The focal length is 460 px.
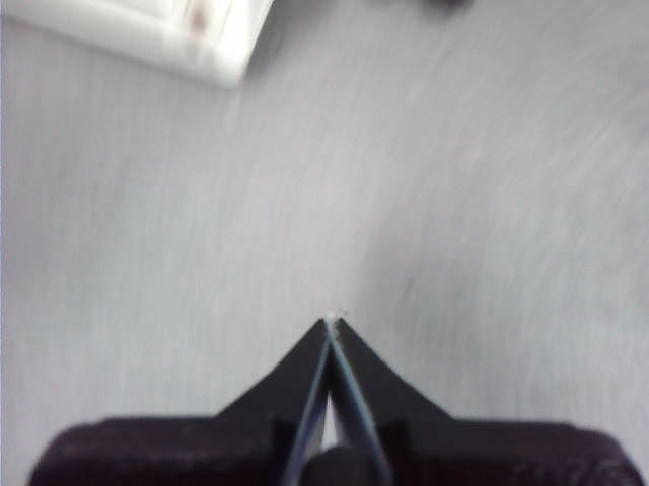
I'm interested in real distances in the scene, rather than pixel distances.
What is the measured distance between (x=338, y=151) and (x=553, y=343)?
0.245 meters

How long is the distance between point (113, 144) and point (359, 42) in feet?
0.871

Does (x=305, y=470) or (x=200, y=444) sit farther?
(x=305, y=470)

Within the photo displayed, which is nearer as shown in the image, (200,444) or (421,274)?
(200,444)

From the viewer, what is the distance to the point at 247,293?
1.125 ft

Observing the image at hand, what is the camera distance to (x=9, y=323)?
0.300m

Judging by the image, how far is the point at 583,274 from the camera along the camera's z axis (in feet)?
1.356

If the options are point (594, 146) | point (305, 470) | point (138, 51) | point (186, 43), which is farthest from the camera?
point (594, 146)

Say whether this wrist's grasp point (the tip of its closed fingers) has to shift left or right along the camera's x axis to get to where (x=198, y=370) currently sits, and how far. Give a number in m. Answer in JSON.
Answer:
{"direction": "left", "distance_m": 0.092}

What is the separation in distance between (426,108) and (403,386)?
411 millimetres

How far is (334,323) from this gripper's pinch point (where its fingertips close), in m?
0.012

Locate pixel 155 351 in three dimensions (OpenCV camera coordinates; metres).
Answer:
(-0.120, 0.075, 0.312)

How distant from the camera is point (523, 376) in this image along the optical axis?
0.361m

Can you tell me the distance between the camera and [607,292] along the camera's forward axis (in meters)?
0.411

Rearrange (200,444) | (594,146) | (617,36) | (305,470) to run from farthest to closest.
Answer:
(617,36) → (594,146) → (305,470) → (200,444)

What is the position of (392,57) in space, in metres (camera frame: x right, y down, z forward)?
(0.063, -0.193, 0.480)

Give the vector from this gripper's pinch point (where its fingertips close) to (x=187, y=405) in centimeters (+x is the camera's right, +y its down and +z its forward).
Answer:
(-9.6, 8.2, 16.9)

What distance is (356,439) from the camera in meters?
0.090

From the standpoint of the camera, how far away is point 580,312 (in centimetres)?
39.6

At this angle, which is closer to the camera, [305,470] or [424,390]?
[305,470]

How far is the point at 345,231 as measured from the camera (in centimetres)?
38.2

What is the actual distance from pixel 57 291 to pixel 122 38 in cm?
22.2

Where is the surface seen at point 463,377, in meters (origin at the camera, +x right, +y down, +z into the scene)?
(0.100, 0.104, 0.350)

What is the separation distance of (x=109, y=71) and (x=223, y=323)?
242 millimetres

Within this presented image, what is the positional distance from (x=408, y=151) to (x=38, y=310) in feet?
1.063

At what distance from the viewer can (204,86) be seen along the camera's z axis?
1.342 ft

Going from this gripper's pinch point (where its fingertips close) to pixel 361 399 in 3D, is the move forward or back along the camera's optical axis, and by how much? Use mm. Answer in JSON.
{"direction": "back", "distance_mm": 49}
